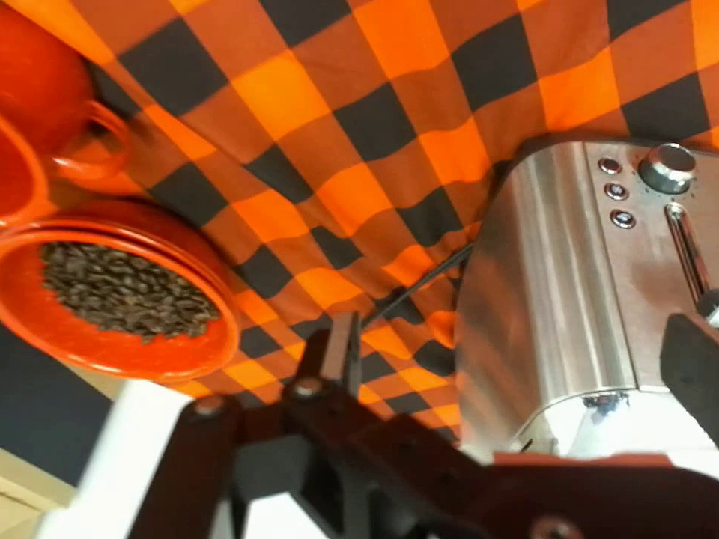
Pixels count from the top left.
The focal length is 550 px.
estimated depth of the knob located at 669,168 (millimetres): 252
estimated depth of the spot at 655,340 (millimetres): 208
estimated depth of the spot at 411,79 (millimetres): 288
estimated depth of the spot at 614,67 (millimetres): 271
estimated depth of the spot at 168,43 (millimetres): 289
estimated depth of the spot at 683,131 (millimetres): 292
